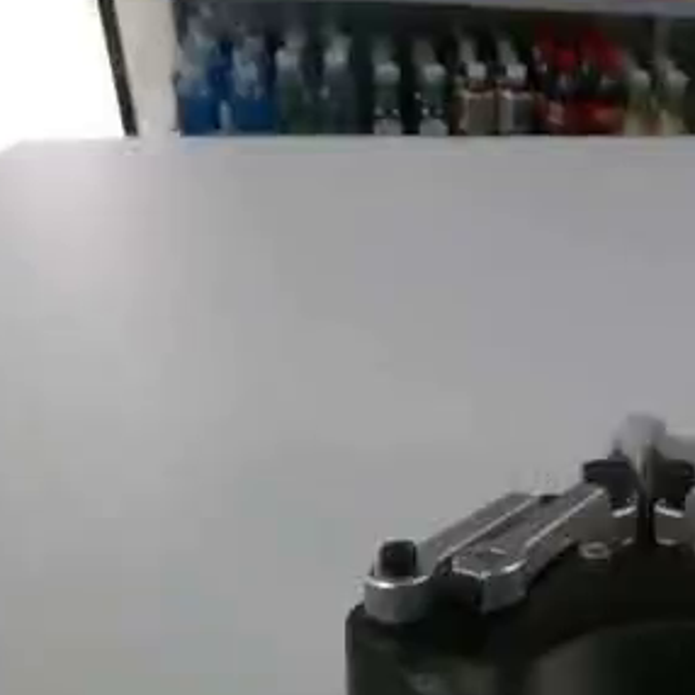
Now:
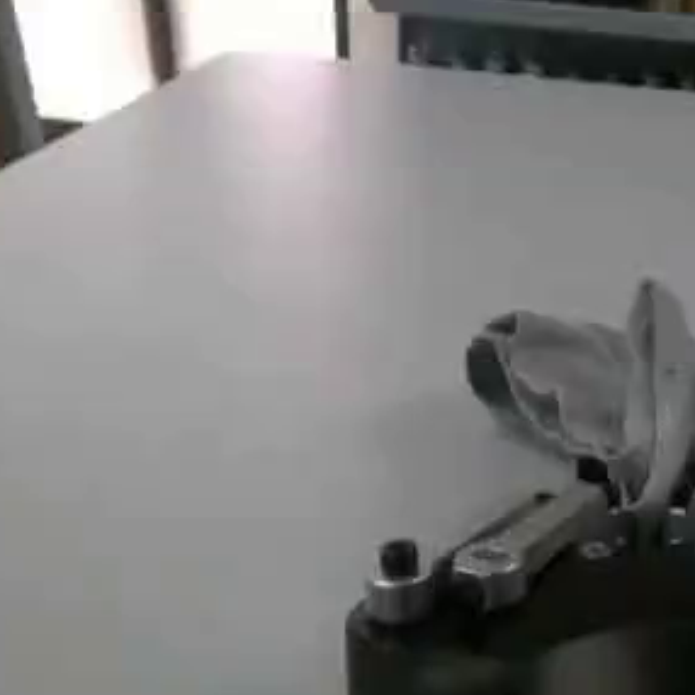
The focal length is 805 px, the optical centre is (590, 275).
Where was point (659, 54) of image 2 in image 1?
[472, 18]
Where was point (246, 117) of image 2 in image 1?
[70, 258]
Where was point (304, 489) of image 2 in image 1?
out of view
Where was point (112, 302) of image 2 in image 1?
[4, 637]
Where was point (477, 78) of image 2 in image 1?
[324, 146]
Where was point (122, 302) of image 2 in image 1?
[17, 634]
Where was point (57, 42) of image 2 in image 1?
out of view
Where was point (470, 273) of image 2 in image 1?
[410, 481]
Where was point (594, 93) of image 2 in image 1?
[457, 154]
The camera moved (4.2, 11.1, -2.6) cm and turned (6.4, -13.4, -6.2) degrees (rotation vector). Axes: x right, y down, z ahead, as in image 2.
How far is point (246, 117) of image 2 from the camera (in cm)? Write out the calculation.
In image 1: (70, 258)
Lens distortion: small
Without the rotation = (70, 258) rotated by (-6.4, 13.4, 6.2) degrees = (305, 305)
Shift in y = 305 - 117 = 188 px
Pixels from centre = 305 - 275 = 30 px
Depth = (focal length * move down - pixels from centre * move ahead) / shift = (805 * 11.1 - 30 * (-2.6)) / 188 = (8935.5 - (-78)) / 188 = 9013.5 / 188 = 47.9 cm
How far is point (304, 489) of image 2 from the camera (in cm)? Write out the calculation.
In image 1: out of view, so can't triangulate
Estimated depth ≈ 21.6 cm
